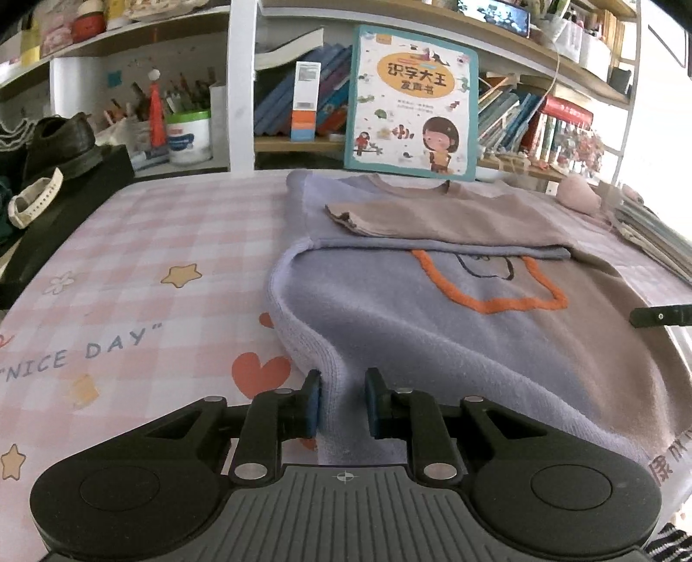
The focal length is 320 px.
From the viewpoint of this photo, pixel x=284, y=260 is 0.231 m away.
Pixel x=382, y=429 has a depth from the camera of 0.093 m.
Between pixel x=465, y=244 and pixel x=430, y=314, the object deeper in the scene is pixel x=465, y=244.
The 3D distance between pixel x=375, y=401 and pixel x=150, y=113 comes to 0.574 m.
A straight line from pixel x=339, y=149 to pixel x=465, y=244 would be 0.325 m long.
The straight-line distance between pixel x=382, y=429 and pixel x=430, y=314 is 0.135 m.
